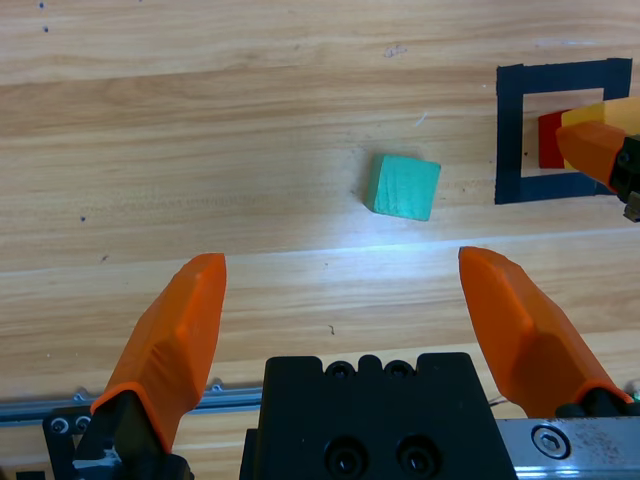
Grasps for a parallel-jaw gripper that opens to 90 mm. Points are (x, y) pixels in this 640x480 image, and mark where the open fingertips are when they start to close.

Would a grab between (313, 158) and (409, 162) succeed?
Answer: No

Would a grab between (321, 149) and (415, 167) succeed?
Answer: No

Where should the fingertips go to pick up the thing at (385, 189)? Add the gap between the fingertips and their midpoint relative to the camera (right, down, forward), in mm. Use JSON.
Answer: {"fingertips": [[343, 199], [449, 167]], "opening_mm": 84, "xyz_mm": [59, -45, 297]}

